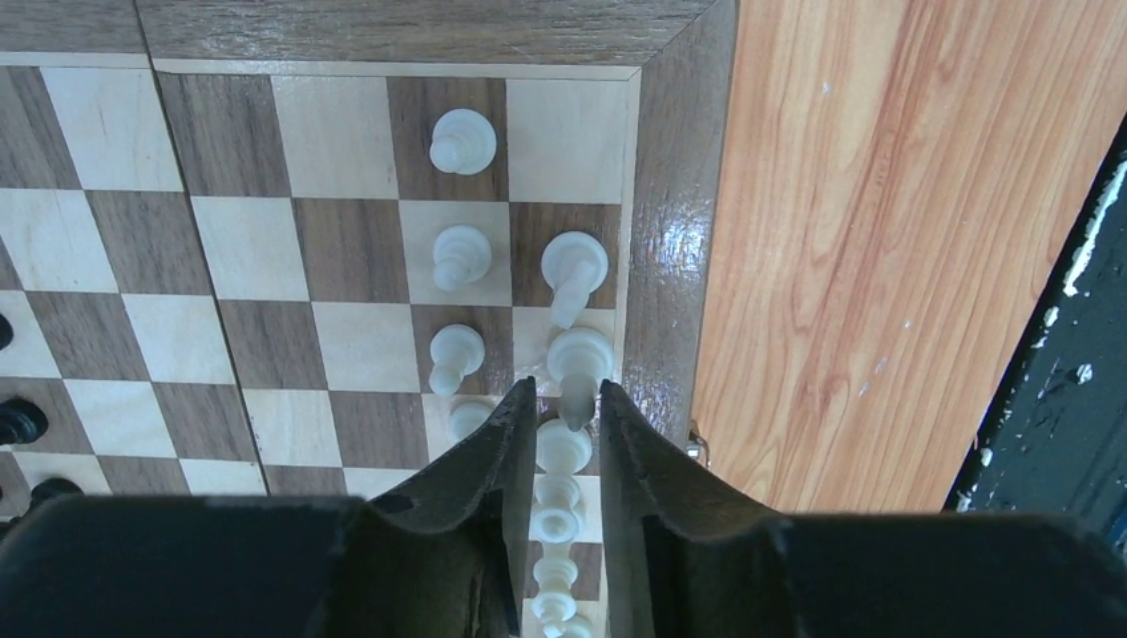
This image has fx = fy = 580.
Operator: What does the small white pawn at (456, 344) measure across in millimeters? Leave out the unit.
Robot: 15
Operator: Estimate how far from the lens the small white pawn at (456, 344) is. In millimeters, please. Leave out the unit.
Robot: 168
